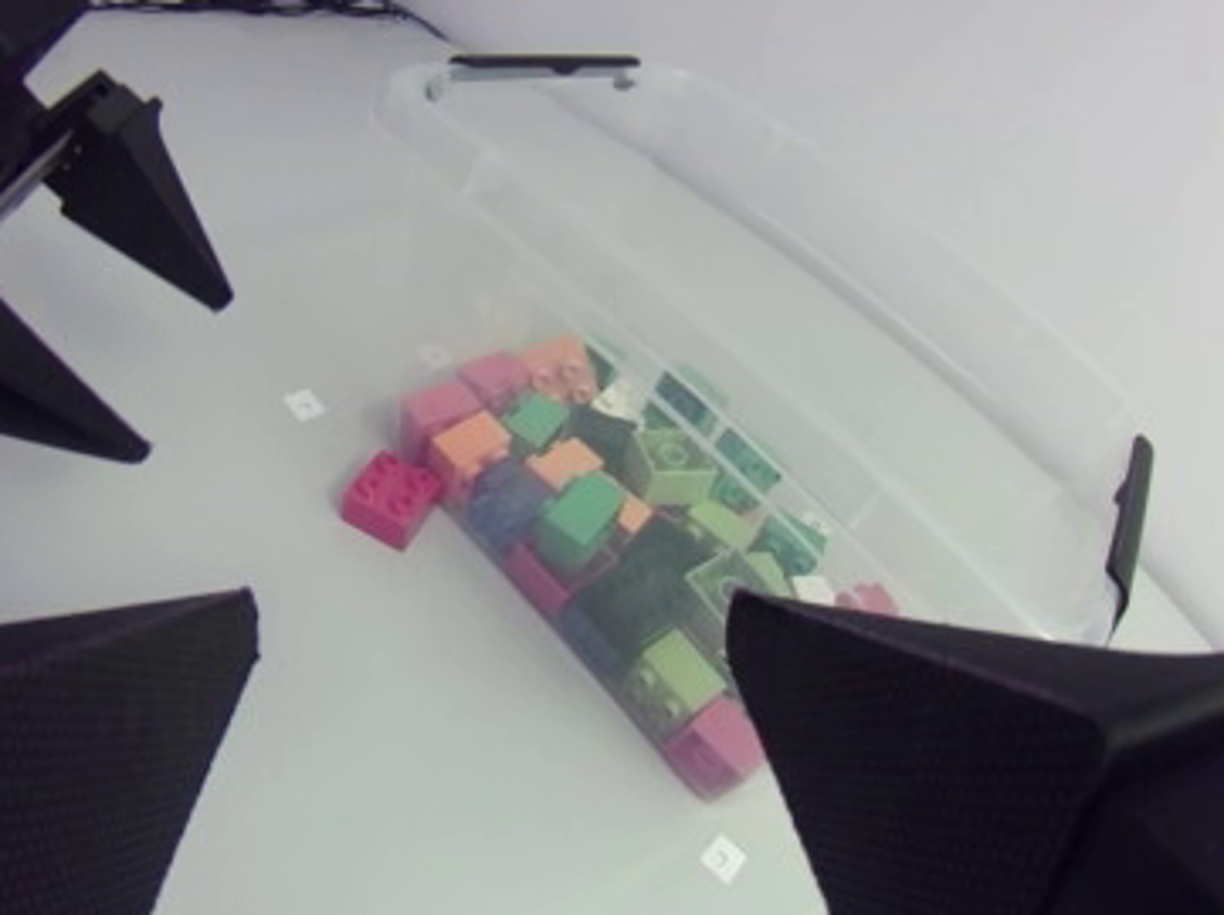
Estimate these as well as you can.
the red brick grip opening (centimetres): 3.5
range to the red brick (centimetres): 32.2
